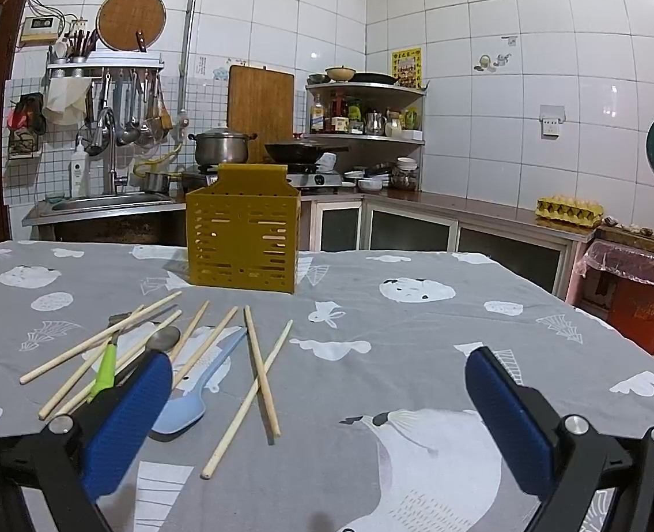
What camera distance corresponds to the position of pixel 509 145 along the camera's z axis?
1652 mm

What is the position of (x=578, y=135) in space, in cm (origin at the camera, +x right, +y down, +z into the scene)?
(125.1, -62.0, 134.4)

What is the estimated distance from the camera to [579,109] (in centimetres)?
130.2

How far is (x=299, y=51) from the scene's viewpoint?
1923 millimetres

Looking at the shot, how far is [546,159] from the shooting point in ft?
4.944

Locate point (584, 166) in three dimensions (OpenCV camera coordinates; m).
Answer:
(1.272, -0.464, 1.357)

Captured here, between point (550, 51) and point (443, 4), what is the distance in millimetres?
779

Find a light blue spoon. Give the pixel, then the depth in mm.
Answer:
(195, 398), 247 mm

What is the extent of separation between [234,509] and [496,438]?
149 mm

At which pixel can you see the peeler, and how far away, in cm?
(106, 366), 24.4 cm

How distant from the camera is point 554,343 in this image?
338mm

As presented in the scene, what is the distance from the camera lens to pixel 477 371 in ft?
0.336

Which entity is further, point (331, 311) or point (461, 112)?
point (461, 112)

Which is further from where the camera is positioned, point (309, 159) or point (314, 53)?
point (314, 53)

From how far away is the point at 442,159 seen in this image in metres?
1.990

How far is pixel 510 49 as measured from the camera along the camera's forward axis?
1.486 m

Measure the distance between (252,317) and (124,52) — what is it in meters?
1.643

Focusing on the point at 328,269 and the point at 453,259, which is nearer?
the point at 328,269

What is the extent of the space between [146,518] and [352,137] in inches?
80.33

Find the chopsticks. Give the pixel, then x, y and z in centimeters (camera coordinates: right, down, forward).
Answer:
[259, 369], at (-5.6, 8.6, 28.1)
